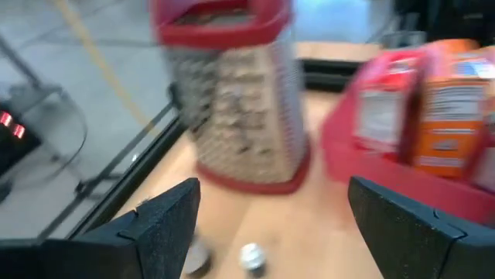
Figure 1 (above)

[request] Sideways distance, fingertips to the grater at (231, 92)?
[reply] 2.7 centimeters left
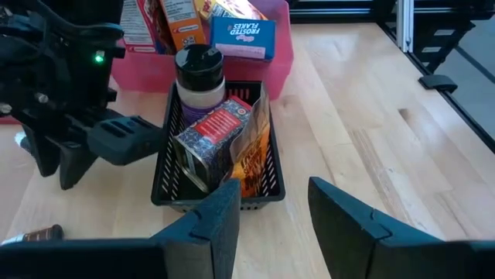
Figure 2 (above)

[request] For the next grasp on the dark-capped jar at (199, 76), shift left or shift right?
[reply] Left
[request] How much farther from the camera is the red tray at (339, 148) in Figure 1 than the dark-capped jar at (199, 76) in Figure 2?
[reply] 3.5 centimeters
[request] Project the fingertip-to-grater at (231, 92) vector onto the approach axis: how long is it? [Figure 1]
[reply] 12.8 centimeters
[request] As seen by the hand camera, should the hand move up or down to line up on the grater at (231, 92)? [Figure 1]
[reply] Up
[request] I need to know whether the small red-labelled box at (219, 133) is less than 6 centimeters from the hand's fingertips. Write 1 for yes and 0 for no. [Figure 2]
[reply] 0
